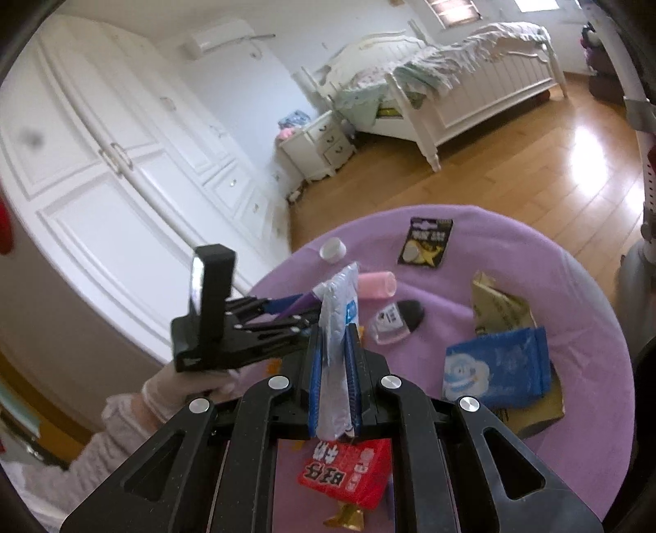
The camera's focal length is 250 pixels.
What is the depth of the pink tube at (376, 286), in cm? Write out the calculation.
Physical span ≈ 2.9 cm
Edge pixels: (376, 272), (377, 299)
Span in the image = √((377 - 376)² + (299 - 272)²) = 27 px
Depth = focal length × physical span / span in the image = 250 × 2.9 / 27 = 26.9 cm
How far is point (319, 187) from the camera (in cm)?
248.0
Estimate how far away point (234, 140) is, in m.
2.017
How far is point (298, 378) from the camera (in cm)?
8.4
